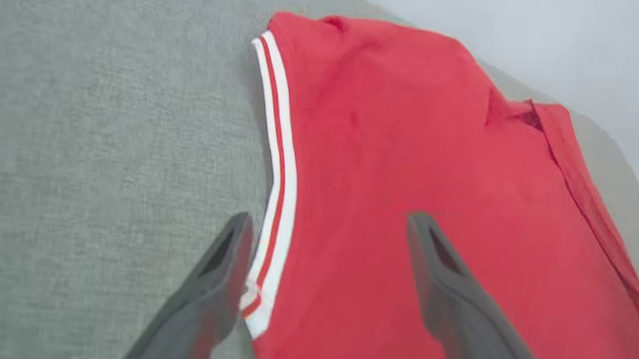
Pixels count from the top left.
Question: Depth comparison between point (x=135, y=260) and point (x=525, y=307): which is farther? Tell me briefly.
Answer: Point (x=525, y=307), it's more distant.

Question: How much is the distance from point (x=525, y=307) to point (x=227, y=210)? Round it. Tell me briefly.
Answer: Roughly 0.23 m.

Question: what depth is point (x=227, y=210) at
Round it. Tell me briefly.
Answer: Somewhere near 0.20 m.

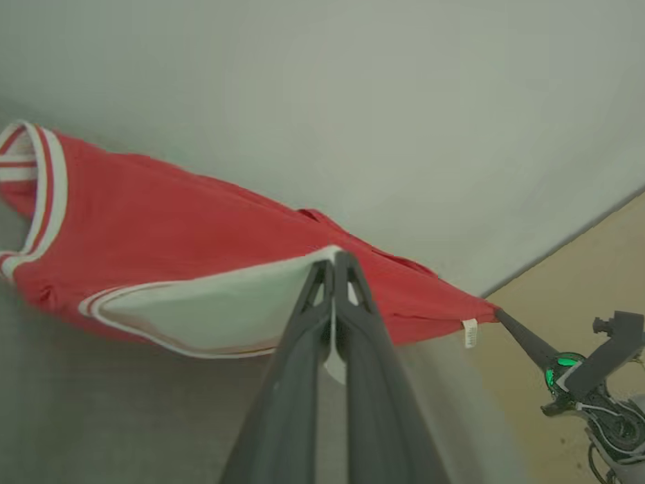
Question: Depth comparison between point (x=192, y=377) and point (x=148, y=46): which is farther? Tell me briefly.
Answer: Point (x=148, y=46), it's more distant.

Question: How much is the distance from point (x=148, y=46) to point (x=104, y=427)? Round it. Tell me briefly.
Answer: Roughly 0.43 m.

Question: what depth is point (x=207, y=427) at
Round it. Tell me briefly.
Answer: Somewhere near 0.20 m.

